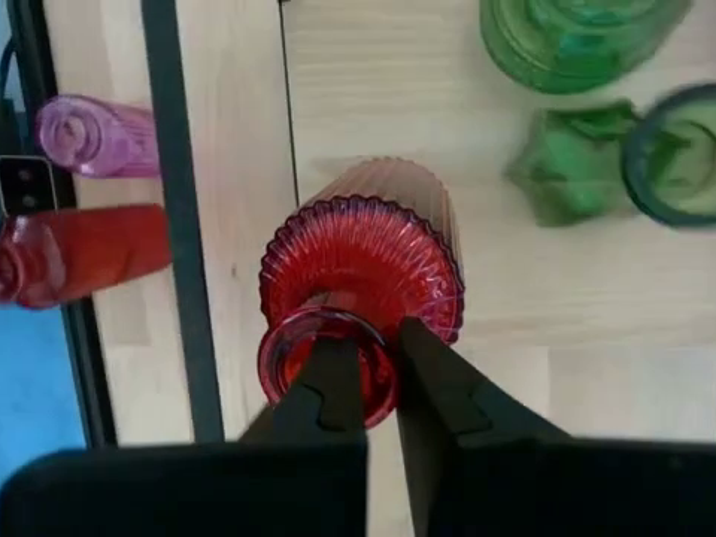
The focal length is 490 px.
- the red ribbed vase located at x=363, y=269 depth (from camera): 12.3 centimeters
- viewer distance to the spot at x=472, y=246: 26.6 centimeters
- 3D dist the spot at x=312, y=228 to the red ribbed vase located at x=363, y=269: 1.7 centimeters
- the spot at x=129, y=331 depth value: 36.4 centimeters
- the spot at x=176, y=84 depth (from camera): 13.8 centimeters
